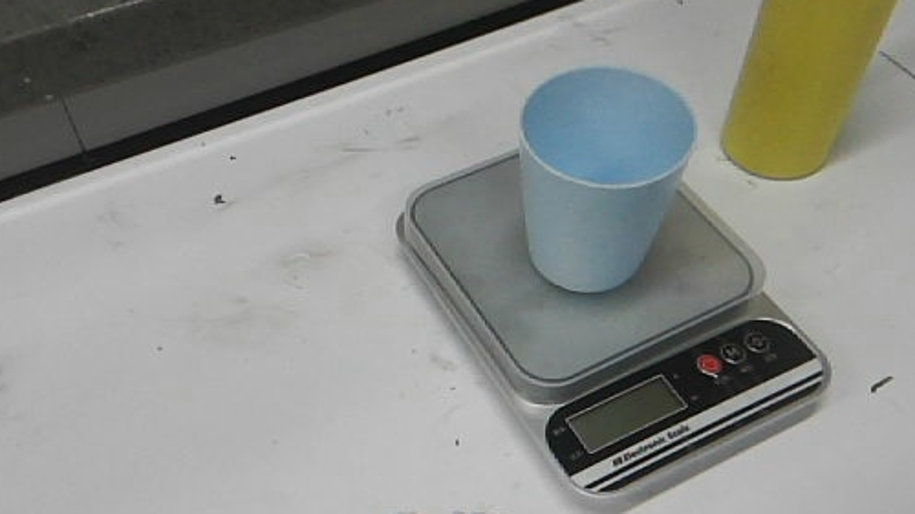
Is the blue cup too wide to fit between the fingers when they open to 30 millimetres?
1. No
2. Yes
2
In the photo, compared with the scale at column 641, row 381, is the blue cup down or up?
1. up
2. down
1
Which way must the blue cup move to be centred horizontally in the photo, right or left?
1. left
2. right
1
